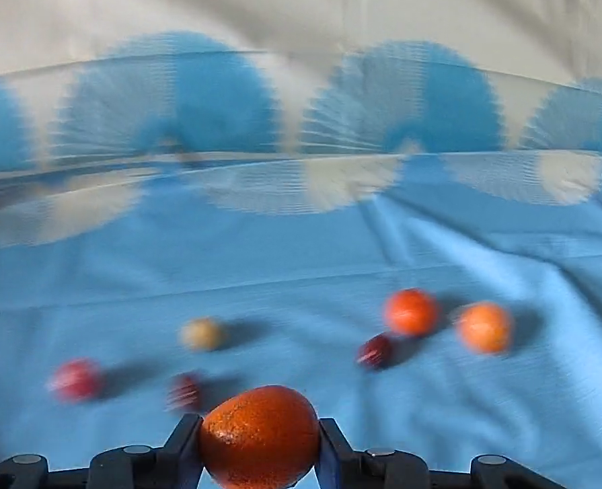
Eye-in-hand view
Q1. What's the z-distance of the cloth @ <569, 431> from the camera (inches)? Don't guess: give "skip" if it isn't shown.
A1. Roughly 11.2 inches.

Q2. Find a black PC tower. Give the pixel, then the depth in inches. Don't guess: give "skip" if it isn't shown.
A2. skip

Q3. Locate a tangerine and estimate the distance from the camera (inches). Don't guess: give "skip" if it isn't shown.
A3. <259, 440>, 4.6 inches

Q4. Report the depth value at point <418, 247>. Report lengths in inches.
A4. I'd say 18.2 inches.

